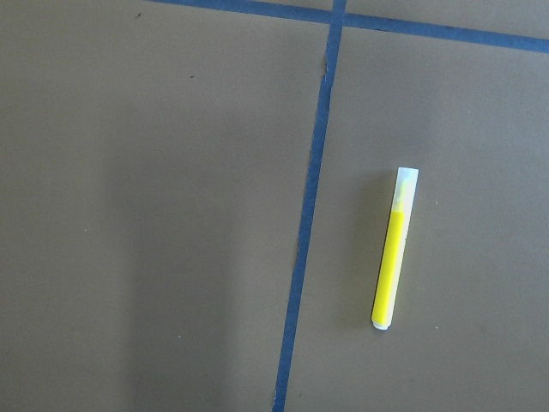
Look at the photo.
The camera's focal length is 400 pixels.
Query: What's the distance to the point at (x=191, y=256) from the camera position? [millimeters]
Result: 338 mm
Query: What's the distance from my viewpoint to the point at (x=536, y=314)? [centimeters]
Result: 33.0 cm
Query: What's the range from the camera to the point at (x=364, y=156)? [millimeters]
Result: 325 mm
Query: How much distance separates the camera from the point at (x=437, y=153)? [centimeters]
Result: 32.2 cm
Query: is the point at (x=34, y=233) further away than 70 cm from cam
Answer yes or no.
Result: no
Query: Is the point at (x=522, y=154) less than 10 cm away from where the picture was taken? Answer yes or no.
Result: no
